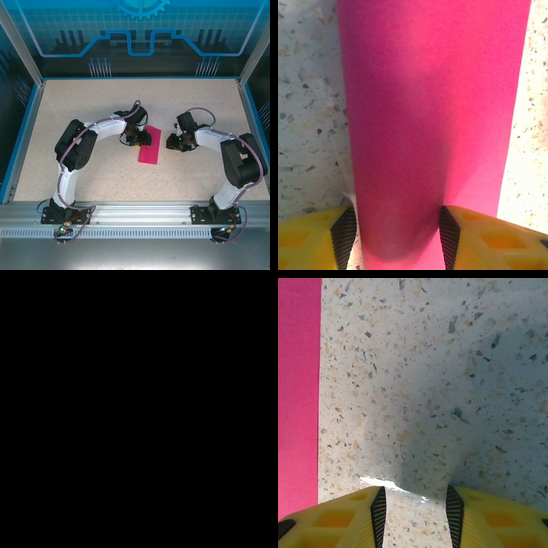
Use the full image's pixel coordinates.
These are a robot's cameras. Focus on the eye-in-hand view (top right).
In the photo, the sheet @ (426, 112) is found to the right of the gripper.
